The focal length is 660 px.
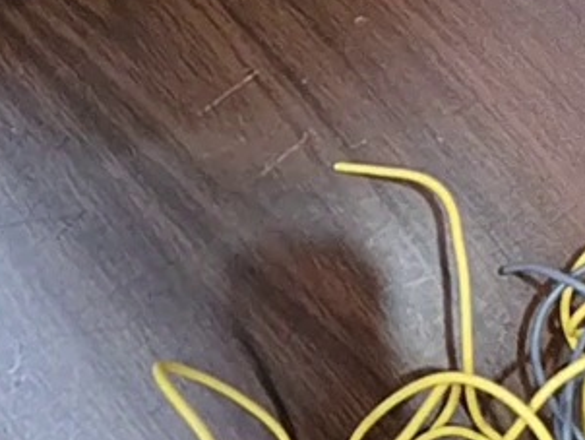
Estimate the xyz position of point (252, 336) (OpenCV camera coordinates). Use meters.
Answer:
(-0.009, 0.025, 0.141)

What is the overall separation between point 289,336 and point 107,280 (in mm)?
44

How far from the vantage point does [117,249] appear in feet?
0.48

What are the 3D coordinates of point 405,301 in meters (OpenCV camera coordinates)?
(0.024, 0.017, 0.140)

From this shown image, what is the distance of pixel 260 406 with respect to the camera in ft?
0.46

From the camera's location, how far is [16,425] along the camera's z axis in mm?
143

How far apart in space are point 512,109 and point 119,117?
0.09 meters

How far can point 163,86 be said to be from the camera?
0.498ft

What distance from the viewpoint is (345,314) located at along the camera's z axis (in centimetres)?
14.0

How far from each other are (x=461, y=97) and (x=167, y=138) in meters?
0.07

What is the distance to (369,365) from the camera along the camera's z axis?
0.14m

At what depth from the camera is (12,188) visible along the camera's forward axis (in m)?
0.15

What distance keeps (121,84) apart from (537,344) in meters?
0.11

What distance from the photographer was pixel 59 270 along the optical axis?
0.15 meters

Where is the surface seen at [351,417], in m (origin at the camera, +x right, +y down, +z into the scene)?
(0.013, 0.042, 0.137)

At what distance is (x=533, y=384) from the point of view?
135 millimetres

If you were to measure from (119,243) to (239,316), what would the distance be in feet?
0.11

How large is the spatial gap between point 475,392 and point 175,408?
6.6 cm
